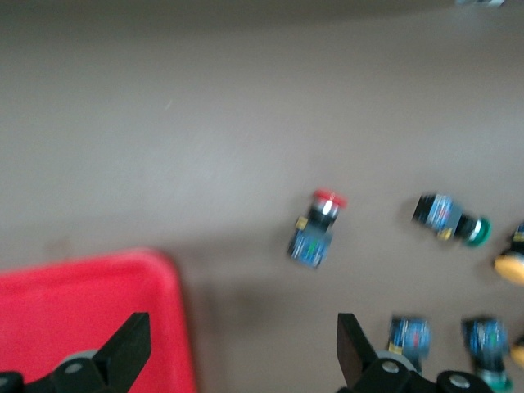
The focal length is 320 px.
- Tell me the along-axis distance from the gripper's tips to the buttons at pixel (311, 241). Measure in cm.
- 17.4cm
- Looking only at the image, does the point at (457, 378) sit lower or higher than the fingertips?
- lower
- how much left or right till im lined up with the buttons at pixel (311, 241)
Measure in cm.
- right: 6.0cm
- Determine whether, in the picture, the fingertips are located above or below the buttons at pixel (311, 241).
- below
